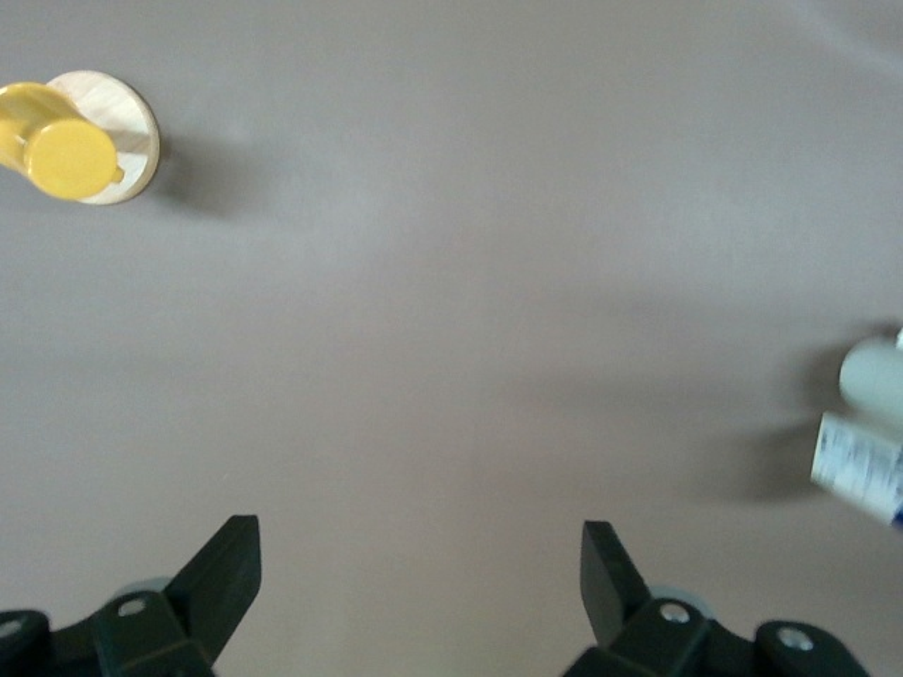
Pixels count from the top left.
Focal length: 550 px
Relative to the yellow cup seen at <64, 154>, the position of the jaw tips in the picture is lower.
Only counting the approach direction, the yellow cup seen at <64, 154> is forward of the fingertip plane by 0.271 metres.
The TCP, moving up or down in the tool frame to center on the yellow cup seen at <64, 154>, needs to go 0.186 metres up.
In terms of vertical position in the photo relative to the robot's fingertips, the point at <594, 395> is further up.
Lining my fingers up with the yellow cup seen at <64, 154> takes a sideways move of 0.292 metres left.
